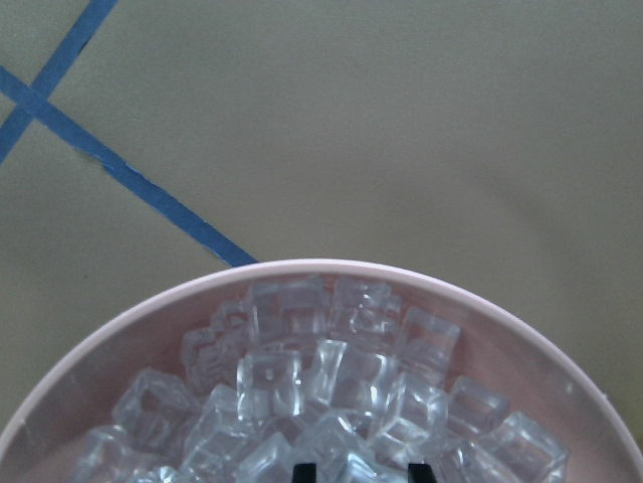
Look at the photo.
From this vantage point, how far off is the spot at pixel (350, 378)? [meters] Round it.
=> 0.16 m
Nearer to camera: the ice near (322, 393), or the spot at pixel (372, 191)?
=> the ice near (322, 393)
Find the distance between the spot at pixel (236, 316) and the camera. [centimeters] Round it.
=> 16 cm
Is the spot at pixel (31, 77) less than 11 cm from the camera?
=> no
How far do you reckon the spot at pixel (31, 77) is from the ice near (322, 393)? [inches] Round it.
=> 8 in
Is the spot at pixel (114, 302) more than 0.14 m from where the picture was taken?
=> yes
